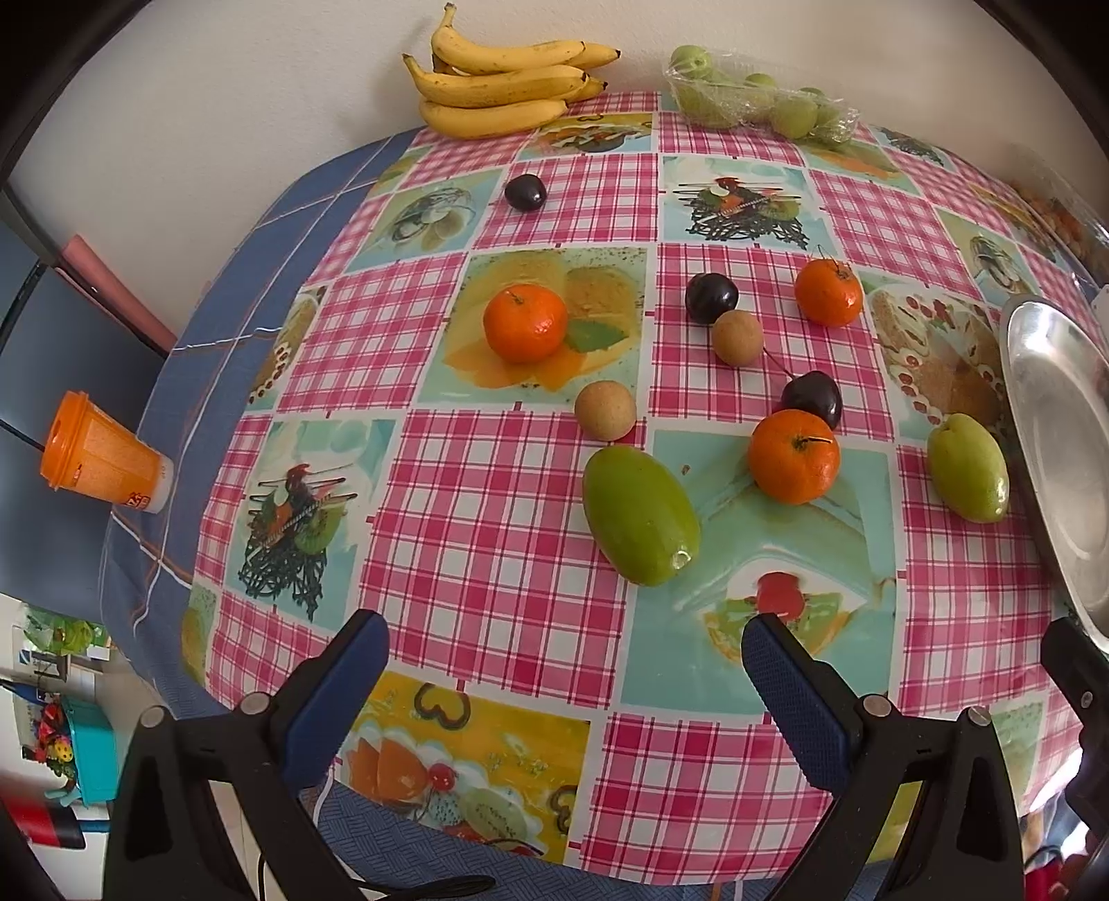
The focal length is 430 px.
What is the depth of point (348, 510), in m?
0.200
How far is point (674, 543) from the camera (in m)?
0.136
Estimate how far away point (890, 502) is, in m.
0.148
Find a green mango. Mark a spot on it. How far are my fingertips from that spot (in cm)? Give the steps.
Where the fingertips would meet: at (561, 599), depth ≈ 13.1 cm
Green mango: at (641, 518), depth ≈ 13.8 cm
Ahead = object depth - fingertip depth = 13.8 - 13.1 = 0.7 cm
Right of the fingertips ≈ 2.6 cm
Down from the fingertips ≈ -2.5 cm
Total distance = √(ahead² + right² + down²) = √(0.7² + 2.6² + (-2.5)²) = 3.7 cm
